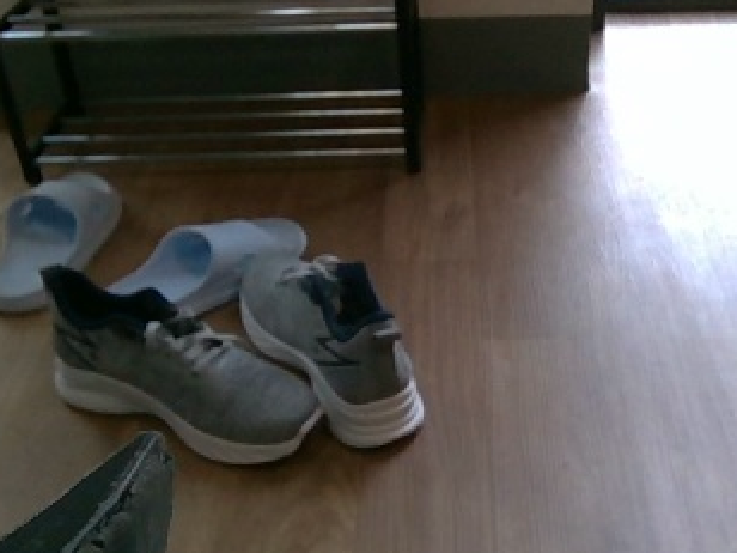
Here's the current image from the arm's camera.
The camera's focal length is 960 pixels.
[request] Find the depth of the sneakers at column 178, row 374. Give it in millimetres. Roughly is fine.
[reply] 833mm.
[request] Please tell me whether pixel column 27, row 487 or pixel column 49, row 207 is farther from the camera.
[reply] Pixel column 49, row 207.
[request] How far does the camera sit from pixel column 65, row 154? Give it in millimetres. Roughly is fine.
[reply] 1373mm.
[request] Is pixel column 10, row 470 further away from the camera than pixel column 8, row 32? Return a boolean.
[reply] False
